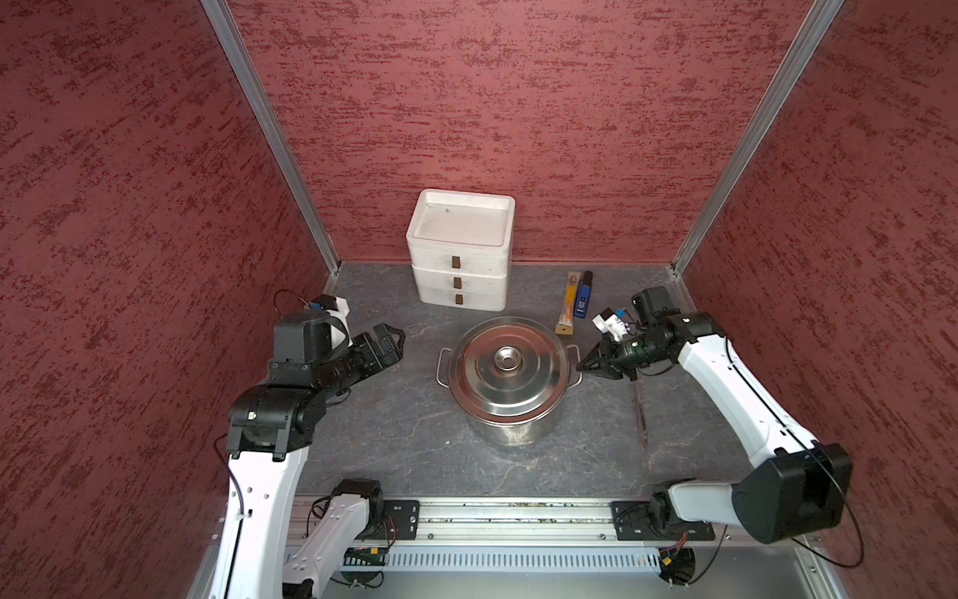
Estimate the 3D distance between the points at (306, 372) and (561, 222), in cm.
89.1
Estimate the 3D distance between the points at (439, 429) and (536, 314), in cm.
44.2
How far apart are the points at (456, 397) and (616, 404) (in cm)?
43.6
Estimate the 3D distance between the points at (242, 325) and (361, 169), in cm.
49.8
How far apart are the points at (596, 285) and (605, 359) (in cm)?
56.3
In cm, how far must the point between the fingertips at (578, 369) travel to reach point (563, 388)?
5.3
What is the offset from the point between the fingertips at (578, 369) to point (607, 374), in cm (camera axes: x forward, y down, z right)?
-6.5, -0.3, 4.1
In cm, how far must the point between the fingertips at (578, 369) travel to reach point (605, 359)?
10.3
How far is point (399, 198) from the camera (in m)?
1.069
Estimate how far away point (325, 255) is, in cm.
120.9
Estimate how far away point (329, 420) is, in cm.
89.1
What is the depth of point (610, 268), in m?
1.231
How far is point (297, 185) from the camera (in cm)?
101.1
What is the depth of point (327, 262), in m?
1.232
